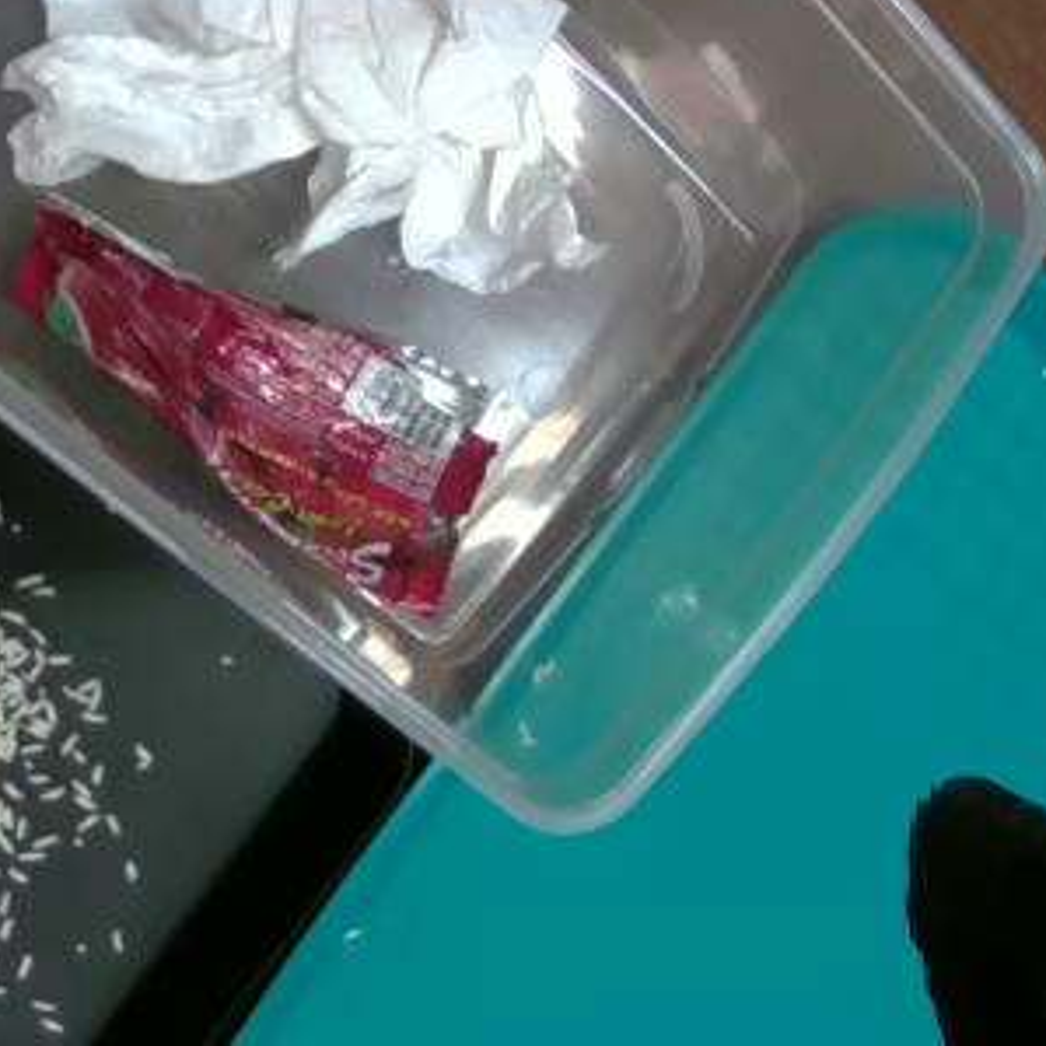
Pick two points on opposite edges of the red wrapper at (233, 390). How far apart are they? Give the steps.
Physical size ≈ 13.0 cm
Edge pixels: (17, 277), (466, 513)
Apparent size = sqrt((466 - 17)^2 + (513 - 277)^2) = 507 px
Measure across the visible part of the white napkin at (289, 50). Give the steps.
Physical size ≈ 13.2 cm
Edge pixels: (4, 77), (558, 25)
Apparent size = sqrt((558 - 4)^2 + (77 - 25)^2) = 556 px
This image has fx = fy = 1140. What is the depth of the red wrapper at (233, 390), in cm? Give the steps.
Distance from the camera = focal length * physical size / apparent size = 1140 * 13.0 / 507 = 29.2 cm
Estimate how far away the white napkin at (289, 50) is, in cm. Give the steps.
Distance from the camera = focal length * physical size / apparent size = 1140 * 13.2 / 556 = 27.1 cm
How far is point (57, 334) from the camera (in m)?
0.282
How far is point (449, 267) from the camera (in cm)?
31.1
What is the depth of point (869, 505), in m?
0.241
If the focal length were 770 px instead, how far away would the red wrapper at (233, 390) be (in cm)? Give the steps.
Distance from the camera = focal length * physical size / apparent size = 770 * 13.0 / 507 = 19.7 cm
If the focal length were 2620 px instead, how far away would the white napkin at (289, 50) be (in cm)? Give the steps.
Distance from the camera = focal length * physical size / apparent size = 2620 * 13.2 / 556 = 62.2 cm
